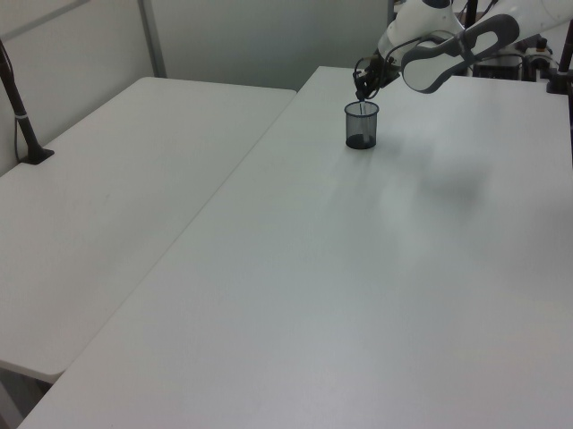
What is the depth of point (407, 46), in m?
1.205
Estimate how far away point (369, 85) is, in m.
1.364
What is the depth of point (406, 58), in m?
1.139
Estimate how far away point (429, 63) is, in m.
1.093
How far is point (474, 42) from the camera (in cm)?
102.2
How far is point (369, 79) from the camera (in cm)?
134.9
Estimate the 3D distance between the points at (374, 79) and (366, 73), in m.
0.026
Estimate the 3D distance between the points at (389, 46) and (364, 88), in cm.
16.9
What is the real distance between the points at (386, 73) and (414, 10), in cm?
19.1
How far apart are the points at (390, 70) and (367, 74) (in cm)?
6.4
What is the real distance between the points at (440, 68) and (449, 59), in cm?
2.7
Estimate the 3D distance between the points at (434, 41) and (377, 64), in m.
0.190
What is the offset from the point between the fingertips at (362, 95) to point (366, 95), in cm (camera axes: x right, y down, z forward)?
1.2, 0.0, -0.1
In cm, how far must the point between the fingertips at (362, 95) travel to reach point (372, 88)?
3.8
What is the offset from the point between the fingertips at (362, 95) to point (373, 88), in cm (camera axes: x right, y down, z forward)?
2.5, -1.1, -3.4
